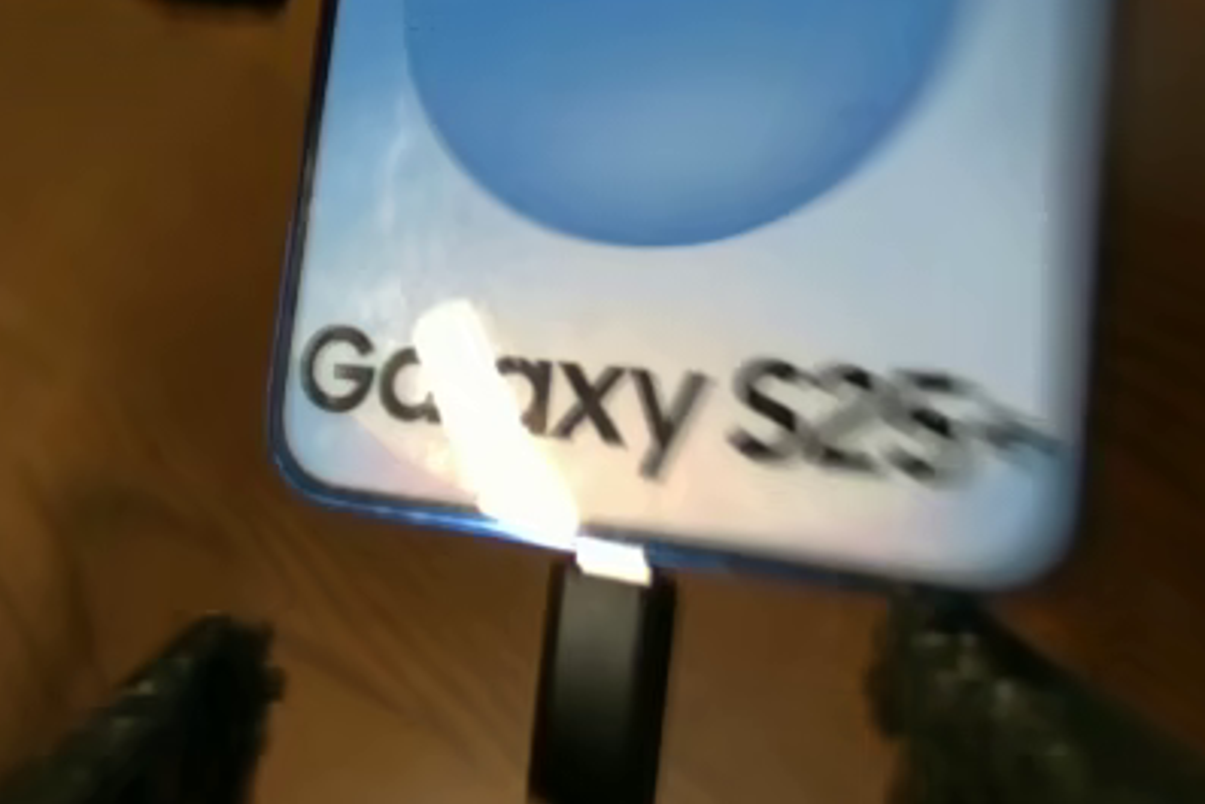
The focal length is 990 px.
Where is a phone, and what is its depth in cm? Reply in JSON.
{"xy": [690, 289], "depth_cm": 8.9}
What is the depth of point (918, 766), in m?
0.088
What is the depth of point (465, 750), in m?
0.313
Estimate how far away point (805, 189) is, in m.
0.087
